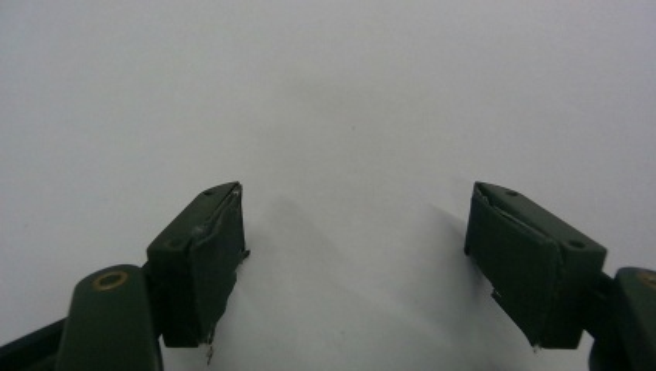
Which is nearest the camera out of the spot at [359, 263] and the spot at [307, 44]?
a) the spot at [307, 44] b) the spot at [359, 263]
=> b)
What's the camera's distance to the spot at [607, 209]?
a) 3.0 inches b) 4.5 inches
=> b)
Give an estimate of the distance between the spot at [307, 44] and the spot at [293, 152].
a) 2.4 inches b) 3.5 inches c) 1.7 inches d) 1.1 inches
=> a)
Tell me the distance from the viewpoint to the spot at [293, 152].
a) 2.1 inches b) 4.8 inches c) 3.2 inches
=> b)
